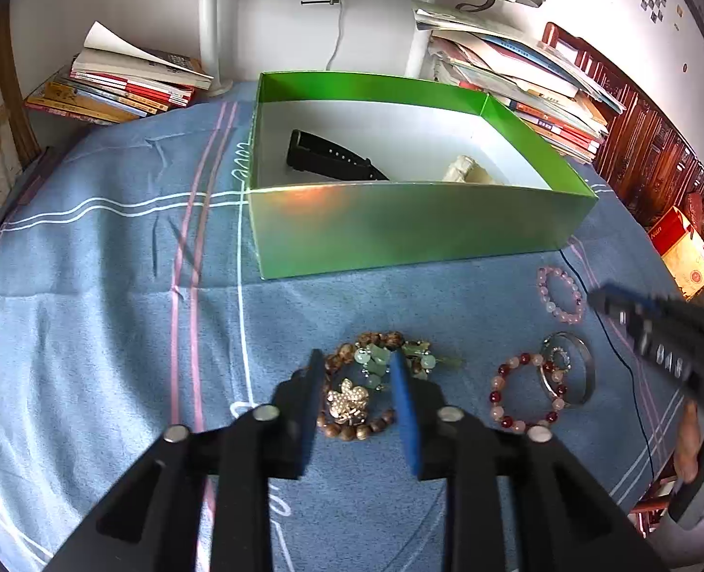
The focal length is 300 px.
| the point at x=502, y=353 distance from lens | 17.8 centimeters |
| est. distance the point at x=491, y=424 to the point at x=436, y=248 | 12.0 centimeters |
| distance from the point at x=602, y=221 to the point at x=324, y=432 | 41.6 centimeters |
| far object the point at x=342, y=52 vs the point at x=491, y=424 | the point at x=342, y=52 |
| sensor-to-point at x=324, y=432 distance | 13.7 centimeters |
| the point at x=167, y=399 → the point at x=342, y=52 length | 57.5 centimeters |
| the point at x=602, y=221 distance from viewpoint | 29.2 centimeters |
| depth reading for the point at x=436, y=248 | 19.7 centimeters |
